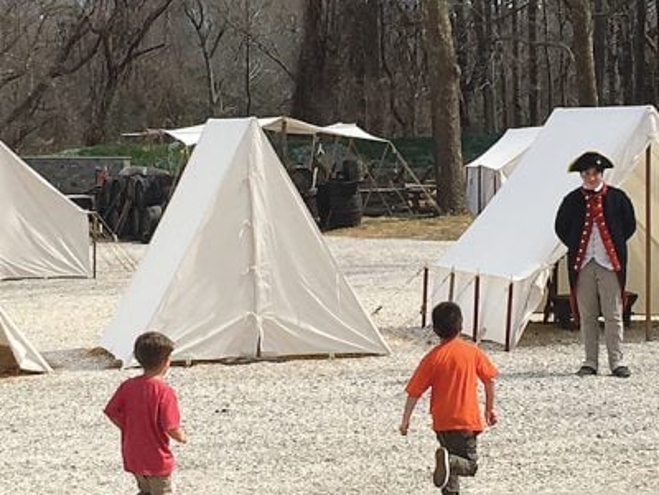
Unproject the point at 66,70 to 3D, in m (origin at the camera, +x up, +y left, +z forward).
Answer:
(6.24, 9.25, 55.06)

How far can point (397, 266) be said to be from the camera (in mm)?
24462

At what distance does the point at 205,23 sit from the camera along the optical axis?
67747mm

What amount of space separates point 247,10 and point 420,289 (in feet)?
147

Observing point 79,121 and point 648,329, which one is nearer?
point 648,329

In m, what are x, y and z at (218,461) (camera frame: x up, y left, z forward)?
(-1.24, 0.65, 9.06)

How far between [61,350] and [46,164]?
24.9m

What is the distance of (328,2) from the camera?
46027 mm

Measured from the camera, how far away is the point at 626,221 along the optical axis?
11923 millimetres

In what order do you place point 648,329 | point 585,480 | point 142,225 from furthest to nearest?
point 142,225 > point 648,329 > point 585,480

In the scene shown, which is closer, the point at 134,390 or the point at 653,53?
the point at 134,390

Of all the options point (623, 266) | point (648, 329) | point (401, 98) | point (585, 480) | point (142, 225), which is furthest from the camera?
point (401, 98)

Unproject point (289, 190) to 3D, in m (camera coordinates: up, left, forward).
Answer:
(0.49, 0.35, 13.45)

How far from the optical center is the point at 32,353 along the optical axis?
13.1 metres

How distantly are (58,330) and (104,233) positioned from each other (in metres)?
16.6

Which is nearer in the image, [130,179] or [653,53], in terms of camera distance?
[130,179]

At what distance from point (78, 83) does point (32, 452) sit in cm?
5020

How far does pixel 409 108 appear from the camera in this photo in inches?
1987

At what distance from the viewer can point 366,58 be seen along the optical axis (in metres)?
47.2

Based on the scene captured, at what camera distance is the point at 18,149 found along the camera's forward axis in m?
55.0

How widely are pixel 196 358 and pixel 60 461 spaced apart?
397cm

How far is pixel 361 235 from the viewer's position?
32.7 m

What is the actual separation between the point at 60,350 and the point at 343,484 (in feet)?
22.6
